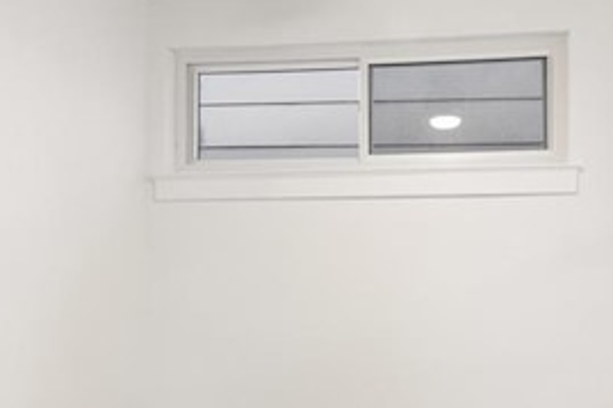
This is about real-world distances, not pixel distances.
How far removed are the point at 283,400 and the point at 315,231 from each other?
2.51 feet

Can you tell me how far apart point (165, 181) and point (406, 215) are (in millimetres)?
1104

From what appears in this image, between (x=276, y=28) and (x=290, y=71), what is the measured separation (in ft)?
0.69

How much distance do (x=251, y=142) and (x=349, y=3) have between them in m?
0.77

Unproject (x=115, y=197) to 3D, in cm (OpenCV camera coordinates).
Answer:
(-78, -2, 283)

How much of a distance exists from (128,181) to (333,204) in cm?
89

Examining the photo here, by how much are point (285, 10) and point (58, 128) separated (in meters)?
1.14

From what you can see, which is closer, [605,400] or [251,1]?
[605,400]

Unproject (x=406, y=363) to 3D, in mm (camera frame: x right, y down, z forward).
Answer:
(444, 699, 2783)

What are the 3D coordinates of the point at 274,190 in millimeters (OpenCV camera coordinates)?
(-129, -52, 2971)

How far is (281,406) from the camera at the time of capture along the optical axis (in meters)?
2.89

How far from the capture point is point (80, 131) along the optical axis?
8.53 ft

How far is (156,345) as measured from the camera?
3.04 metres

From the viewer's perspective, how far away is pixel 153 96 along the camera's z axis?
315 centimetres

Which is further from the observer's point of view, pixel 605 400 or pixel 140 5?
pixel 140 5

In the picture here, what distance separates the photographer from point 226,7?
3096 millimetres

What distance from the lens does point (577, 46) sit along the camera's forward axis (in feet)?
8.94

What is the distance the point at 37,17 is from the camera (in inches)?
93.0

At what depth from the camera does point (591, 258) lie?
8.63 ft

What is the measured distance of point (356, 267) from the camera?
2.86 m

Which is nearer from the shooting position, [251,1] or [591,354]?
[591,354]
